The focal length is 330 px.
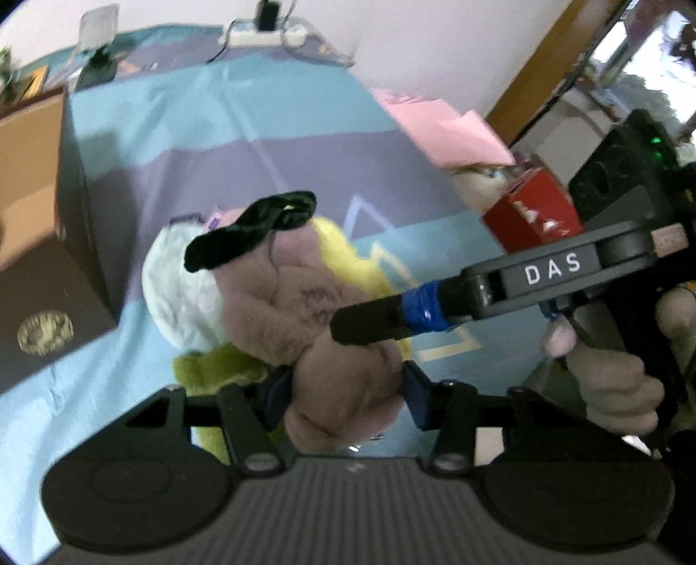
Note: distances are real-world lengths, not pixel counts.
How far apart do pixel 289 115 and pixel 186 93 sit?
150 mm

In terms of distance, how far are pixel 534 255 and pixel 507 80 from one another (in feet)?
4.499

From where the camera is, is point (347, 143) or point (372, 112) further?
point (372, 112)

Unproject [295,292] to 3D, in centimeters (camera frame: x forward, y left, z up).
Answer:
(15.3, 2.9, -0.2)

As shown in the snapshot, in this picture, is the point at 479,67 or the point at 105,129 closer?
the point at 105,129

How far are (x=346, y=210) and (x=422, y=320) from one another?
0.216 meters

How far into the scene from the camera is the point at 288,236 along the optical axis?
0.180 meters

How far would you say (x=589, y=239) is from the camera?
8.4cm

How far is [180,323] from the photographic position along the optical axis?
0.192 meters

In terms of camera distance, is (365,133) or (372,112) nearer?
(365,133)

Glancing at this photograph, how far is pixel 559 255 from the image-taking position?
8.9cm

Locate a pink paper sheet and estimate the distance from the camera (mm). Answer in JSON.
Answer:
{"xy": [448, 126], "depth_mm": 677}

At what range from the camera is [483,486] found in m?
0.049

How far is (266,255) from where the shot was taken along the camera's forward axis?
6.36 inches

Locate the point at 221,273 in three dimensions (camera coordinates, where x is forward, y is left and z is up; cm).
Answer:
(15.4, 6.8, 0.7)

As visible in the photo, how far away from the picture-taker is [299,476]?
0.053 meters

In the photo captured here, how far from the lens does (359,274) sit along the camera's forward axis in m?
0.241

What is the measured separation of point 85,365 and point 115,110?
326 mm
